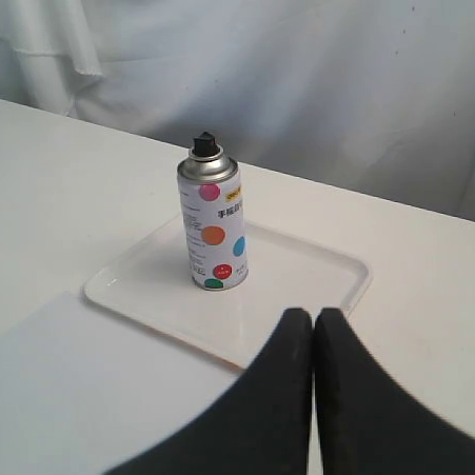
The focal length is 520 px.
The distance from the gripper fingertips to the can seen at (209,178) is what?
It measures 359 mm.
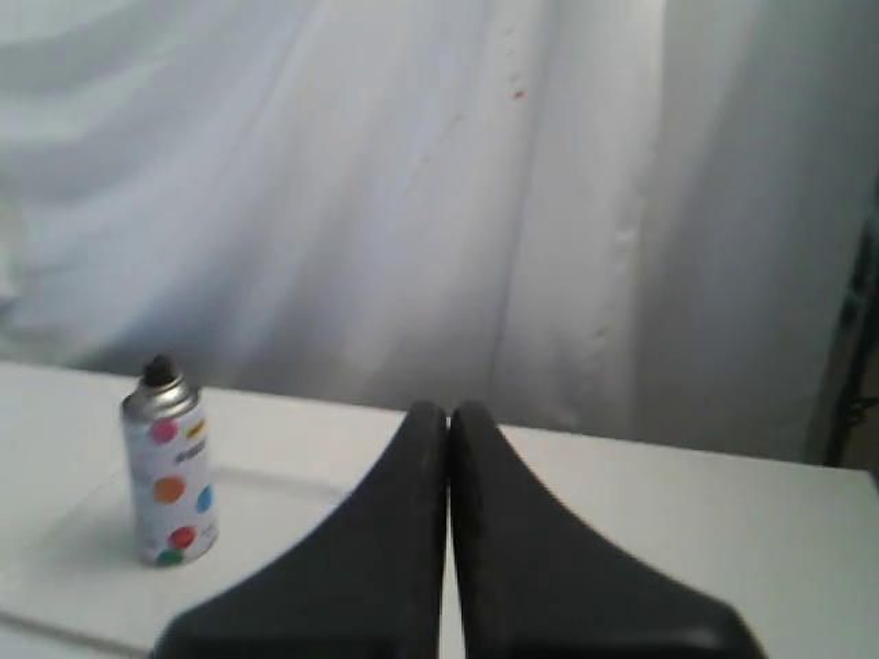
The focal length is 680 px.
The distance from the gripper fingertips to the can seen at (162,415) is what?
It measures 424 mm.
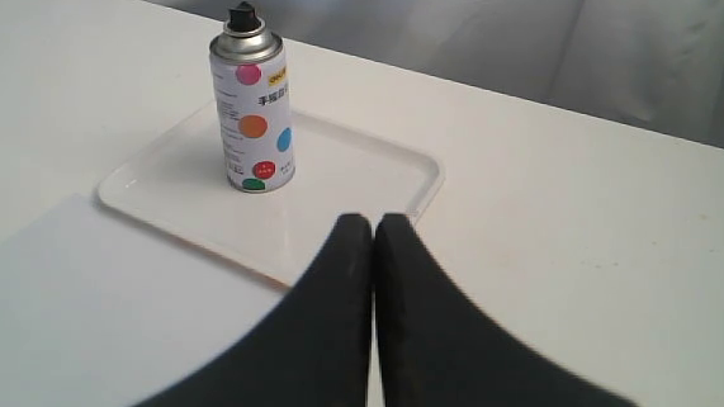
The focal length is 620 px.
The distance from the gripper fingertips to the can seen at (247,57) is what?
It measures 360 mm.
